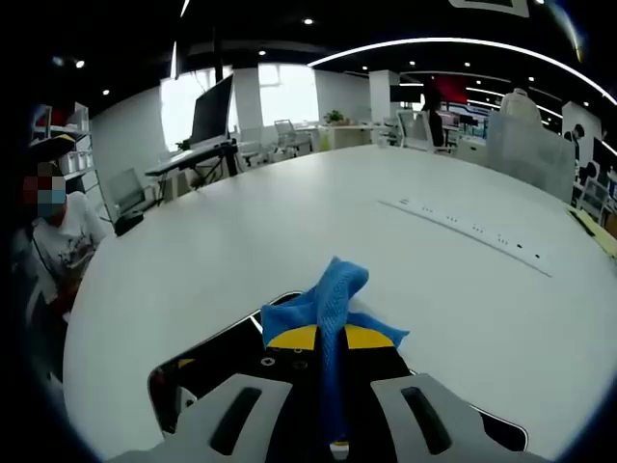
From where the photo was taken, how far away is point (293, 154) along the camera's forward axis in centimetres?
396.4

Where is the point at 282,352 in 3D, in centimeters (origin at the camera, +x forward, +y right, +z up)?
(7.5, -1.6, -4.9)

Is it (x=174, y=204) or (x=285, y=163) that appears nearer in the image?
(x=174, y=204)

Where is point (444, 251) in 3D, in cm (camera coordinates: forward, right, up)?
(19.7, 13.8, -1.6)

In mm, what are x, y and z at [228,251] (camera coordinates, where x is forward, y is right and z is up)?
(231, -114, -18)

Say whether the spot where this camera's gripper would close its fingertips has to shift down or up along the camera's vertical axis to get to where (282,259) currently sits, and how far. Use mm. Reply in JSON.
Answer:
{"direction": "up", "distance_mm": 31}

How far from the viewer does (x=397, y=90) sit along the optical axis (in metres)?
2.776

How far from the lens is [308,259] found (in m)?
0.207

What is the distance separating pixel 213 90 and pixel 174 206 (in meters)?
0.487

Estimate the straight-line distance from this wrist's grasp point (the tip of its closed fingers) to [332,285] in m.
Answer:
0.026

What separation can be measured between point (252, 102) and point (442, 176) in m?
4.882

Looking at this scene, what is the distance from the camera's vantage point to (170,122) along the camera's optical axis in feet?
8.979

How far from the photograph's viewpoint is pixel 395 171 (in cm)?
47.6

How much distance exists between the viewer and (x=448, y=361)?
9.8cm

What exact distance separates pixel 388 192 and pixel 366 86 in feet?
23.301

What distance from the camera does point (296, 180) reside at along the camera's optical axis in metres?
0.448

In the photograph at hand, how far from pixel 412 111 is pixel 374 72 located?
4.866m

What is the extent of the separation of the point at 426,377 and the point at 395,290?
0.111 metres

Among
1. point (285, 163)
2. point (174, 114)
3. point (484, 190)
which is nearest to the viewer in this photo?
point (484, 190)

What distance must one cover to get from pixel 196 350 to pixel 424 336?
0.168m

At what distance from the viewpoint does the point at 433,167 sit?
1.714 ft

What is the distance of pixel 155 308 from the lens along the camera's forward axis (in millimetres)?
151

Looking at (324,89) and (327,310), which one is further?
(324,89)

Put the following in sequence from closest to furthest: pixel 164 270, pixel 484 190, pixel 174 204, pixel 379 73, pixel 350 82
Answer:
pixel 164 270 → pixel 484 190 → pixel 174 204 → pixel 379 73 → pixel 350 82

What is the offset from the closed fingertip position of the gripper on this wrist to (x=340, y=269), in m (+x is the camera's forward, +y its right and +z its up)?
(0.004, 0.001, 0.034)

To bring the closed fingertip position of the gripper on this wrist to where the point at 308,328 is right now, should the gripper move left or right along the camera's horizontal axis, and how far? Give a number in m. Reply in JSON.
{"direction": "left", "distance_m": 0.018}
